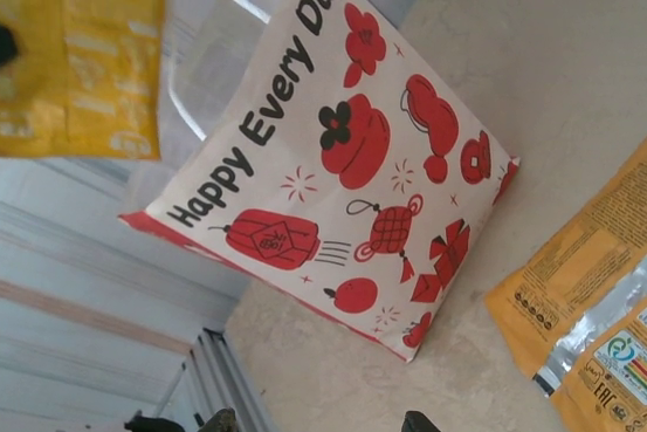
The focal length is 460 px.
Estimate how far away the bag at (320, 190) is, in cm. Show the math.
Real size ~ 18.7 cm
Opposite edges: (270, 282), (404, 40)
Apparent size = sqrt((404 - 270)**2 + (282 - 40)**2) = 277 px
Depth = focal length * real size / apparent size = 460 * 18.7 / 277 = 31.1 cm
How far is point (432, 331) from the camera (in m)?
0.411
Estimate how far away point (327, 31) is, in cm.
26.3
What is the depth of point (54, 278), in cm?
68.0
